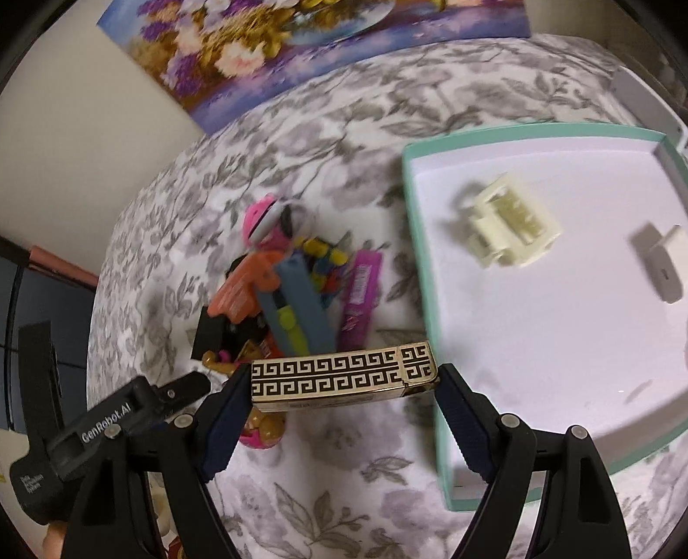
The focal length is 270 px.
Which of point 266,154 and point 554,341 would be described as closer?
point 554,341

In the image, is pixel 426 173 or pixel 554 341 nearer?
pixel 554 341

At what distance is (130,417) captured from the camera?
0.290 ft

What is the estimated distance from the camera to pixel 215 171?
346 mm

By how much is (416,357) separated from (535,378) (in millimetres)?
85

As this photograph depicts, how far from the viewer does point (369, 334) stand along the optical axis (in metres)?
0.17

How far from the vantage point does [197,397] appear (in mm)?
143

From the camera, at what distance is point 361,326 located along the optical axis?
16.9 centimetres

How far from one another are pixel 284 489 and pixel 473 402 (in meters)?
0.17

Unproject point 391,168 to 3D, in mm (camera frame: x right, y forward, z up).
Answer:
(40, 207, 92)

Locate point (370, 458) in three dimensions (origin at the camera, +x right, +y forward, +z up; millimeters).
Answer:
(18, 146, -116)

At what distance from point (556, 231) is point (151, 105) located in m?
0.66

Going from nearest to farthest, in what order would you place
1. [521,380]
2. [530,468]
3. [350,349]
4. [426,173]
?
[530,468]
[521,380]
[350,349]
[426,173]

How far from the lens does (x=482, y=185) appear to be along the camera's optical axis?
0.17 metres

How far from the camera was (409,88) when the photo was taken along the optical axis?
23.4 cm

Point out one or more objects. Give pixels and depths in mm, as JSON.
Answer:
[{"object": "patterned box", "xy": [341, 376], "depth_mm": 104}]

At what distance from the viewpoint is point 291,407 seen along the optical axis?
102 millimetres

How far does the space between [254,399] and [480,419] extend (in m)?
0.09
